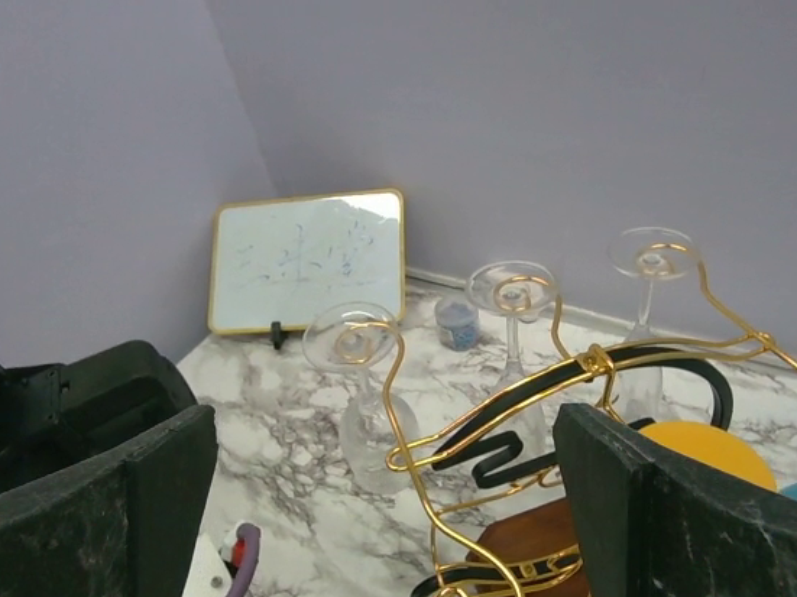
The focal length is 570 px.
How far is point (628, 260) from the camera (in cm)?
46.9
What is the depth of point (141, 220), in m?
0.790
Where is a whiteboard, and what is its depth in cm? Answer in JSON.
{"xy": [291, 258], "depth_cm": 85.9}
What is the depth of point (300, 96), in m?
0.830
